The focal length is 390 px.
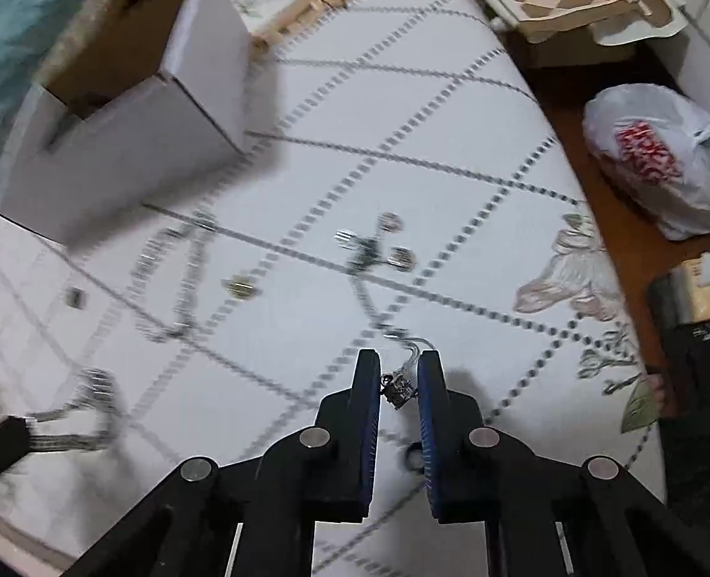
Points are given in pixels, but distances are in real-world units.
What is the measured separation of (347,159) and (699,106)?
0.711 m

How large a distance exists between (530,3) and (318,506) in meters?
0.679

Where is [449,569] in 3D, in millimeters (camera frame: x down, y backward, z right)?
(109, -117, 32)

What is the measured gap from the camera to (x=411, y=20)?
0.191 meters

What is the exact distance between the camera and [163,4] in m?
0.182

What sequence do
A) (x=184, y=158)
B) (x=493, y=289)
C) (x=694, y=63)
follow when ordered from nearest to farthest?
(x=493, y=289)
(x=184, y=158)
(x=694, y=63)

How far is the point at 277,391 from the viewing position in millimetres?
155

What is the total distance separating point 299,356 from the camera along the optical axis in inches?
6.15

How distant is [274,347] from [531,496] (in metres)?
0.121

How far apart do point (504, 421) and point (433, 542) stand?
0.055 metres

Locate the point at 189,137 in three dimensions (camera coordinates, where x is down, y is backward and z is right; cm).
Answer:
(-7.3, -17.0, -8.4)

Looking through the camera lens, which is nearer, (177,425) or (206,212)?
(177,425)

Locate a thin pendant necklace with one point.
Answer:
(398, 389)

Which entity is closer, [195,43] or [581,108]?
[195,43]

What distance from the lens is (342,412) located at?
94 millimetres

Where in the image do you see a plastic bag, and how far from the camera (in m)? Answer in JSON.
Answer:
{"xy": [659, 163], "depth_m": 0.370}

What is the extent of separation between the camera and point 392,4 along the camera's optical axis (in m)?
0.201

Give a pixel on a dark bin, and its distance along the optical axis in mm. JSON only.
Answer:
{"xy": [709, 339], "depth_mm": 402}

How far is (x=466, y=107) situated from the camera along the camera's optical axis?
6.49 inches

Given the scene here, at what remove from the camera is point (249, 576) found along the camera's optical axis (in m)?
0.046
